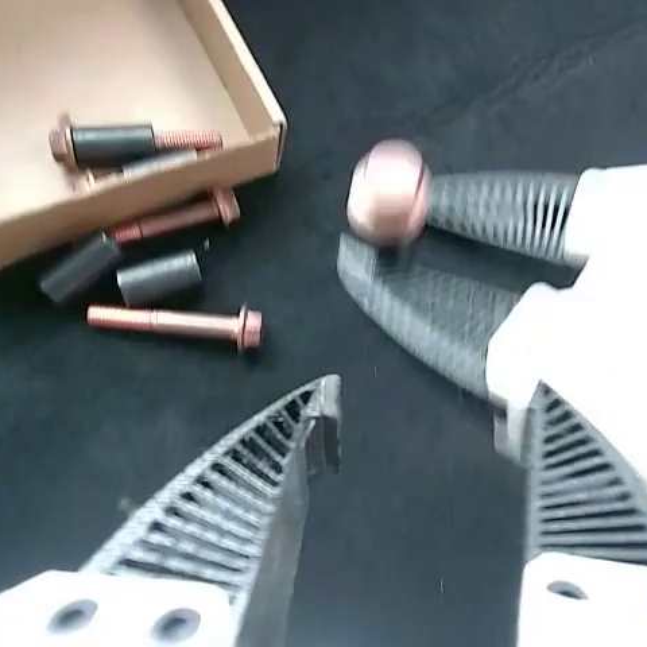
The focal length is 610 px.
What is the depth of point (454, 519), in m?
0.282
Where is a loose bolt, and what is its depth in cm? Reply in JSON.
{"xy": [174, 324], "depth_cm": 29.8}
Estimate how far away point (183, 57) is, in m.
0.358
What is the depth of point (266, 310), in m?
0.320
